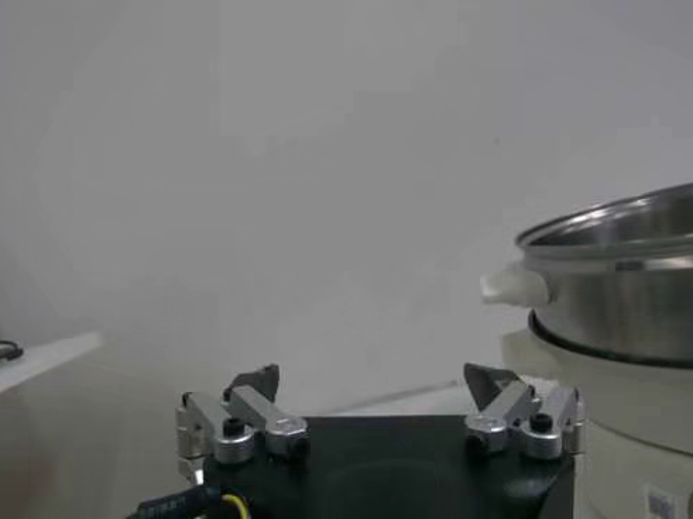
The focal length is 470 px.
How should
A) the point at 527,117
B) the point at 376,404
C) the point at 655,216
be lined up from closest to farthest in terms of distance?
the point at 655,216 → the point at 527,117 → the point at 376,404

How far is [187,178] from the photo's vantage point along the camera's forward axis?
2.190ft

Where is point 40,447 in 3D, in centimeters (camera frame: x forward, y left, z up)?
(73.2, 48.9, -30.0)

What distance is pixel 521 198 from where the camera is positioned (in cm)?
63.3

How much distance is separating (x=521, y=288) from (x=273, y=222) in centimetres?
40.7

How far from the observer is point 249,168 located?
25.93 inches

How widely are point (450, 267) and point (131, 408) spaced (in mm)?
531

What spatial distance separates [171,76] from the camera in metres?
0.653

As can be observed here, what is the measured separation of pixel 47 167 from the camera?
682 mm

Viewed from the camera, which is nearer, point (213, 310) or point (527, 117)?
point (527, 117)

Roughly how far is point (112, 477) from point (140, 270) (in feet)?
1.114

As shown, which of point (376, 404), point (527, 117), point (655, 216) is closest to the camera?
point (655, 216)

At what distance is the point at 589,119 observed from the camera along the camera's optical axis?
613 millimetres

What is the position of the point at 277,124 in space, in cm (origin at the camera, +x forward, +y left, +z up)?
(64.9, 9.7, 18.8)

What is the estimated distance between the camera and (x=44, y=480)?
738 millimetres

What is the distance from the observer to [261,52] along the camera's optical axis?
0.639 m

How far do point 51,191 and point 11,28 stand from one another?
234 mm

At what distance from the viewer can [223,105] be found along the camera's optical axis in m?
0.651

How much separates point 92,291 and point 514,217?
627mm

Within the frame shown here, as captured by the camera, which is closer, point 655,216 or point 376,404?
point 655,216

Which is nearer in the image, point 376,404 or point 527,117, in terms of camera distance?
point 527,117

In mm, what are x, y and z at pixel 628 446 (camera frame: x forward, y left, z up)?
(290, -180, -119)

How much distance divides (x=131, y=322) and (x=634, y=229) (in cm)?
66.9
